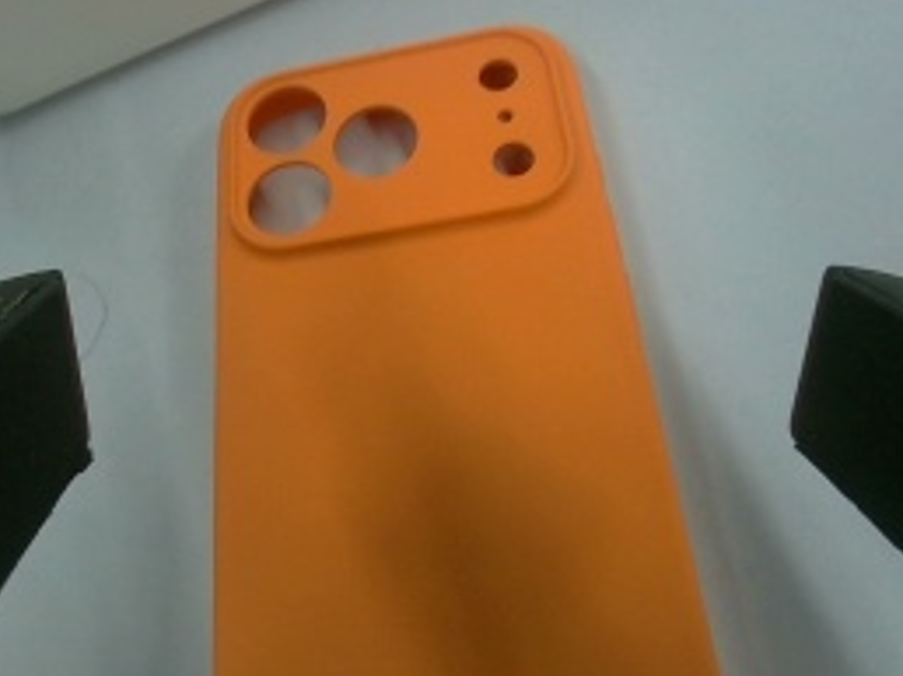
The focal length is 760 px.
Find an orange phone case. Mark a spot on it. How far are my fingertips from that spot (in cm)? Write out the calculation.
Where the fingertips would meet: pixel (444, 359), depth ~ 11.2 cm
Orange phone case: pixel (460, 586), depth ~ 11.5 cm
Ahead = object depth - fingertip depth = 11.5 - 11.2 = 0.3 cm
Right of the fingertips ~ 0.3 cm
Down from the fingertips ~ 3.5 cm
Distance = sqrt(ahead**2 + right**2 + down**2) = sqrt(0.3**2 + 0.3**2 + 3.5**2) = 3.5 cm
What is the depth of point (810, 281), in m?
0.136
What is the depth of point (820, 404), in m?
0.090
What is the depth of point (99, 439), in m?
0.150
